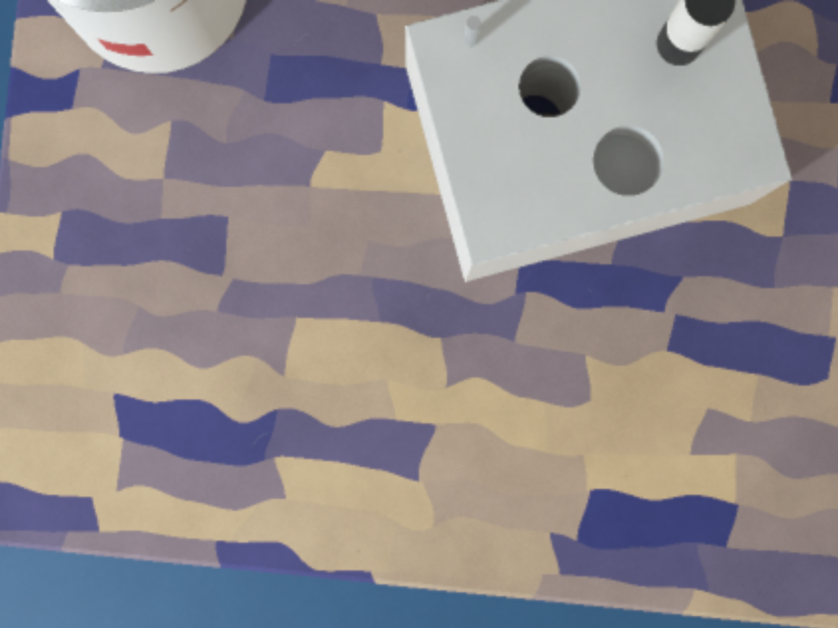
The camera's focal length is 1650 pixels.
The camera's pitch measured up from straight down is 3 deg.
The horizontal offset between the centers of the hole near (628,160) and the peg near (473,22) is 0.07 m.
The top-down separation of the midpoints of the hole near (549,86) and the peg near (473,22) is 0.03 m.
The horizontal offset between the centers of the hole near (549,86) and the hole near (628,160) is 0.04 m.
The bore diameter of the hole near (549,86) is 0.02 m.
